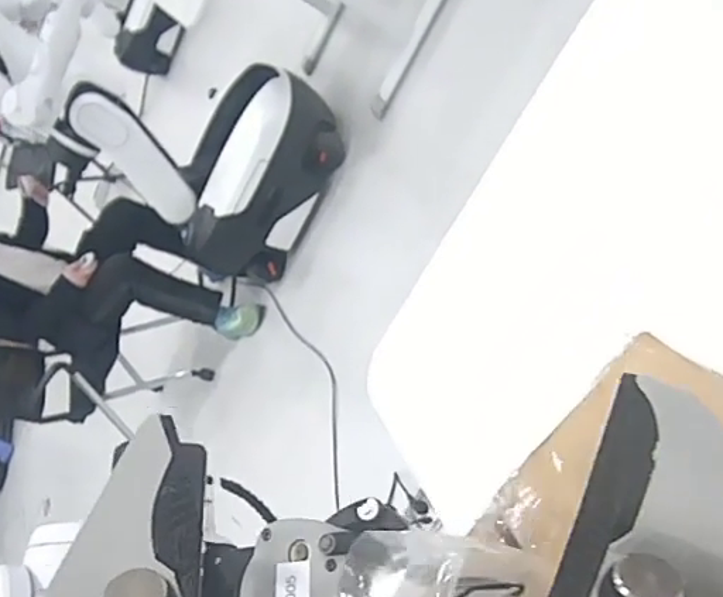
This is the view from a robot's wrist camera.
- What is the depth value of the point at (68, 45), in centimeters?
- 178.4 centimeters
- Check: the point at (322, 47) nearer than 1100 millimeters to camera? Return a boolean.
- false
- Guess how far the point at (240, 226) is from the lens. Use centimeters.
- 215.9 centimeters
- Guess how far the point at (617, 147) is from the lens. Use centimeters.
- 58.3 centimeters
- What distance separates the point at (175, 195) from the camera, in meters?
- 2.220 meters
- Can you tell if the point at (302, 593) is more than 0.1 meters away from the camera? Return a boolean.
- true
